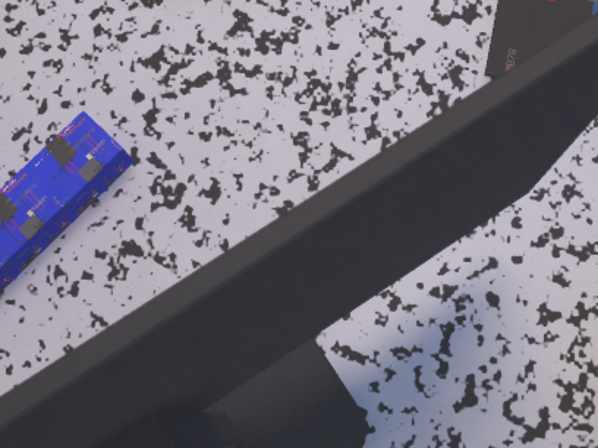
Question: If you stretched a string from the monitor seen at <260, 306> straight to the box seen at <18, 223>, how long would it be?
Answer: approx. 403 mm

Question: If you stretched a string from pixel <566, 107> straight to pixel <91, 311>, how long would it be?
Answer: approx. 461 mm

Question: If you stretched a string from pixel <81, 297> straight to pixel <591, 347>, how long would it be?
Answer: approx. 385 mm

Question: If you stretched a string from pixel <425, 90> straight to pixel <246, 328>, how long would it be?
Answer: approx. 418 mm

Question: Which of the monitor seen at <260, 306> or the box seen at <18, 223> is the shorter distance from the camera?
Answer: the monitor

